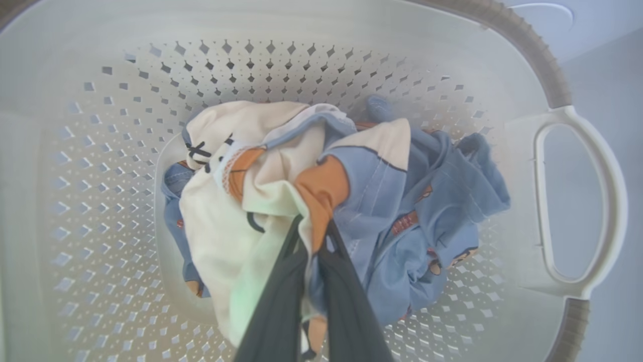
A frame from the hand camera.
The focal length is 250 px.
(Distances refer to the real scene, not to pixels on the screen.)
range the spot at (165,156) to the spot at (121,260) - 7.7 centimeters
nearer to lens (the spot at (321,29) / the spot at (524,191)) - The spot at (321,29)
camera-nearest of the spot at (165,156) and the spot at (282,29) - The spot at (282,29)
